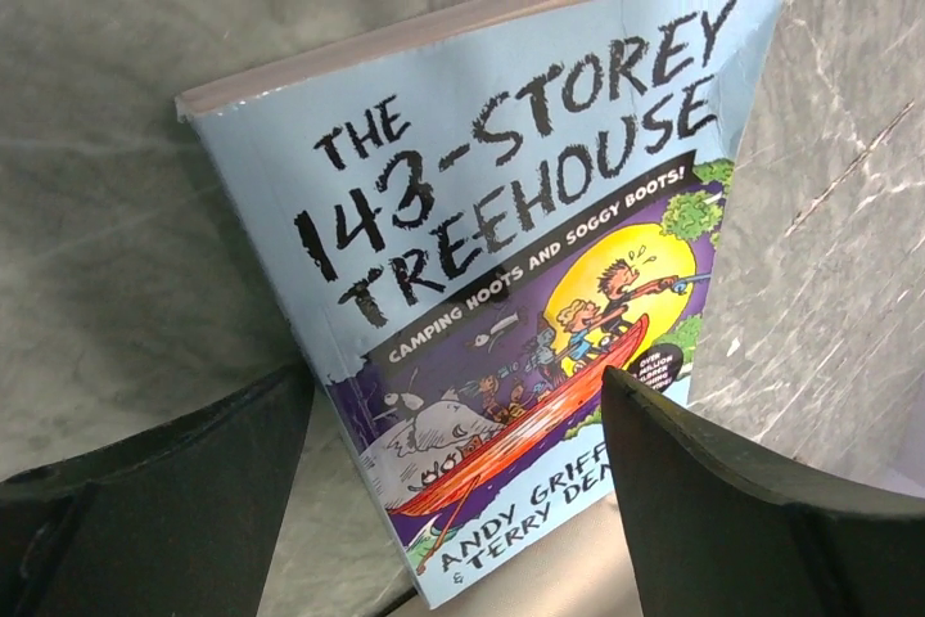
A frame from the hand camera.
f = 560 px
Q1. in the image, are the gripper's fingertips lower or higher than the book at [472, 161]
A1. lower

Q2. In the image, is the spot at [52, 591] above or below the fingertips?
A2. below

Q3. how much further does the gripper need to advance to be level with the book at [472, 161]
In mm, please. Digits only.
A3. 24

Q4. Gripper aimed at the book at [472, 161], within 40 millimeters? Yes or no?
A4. no

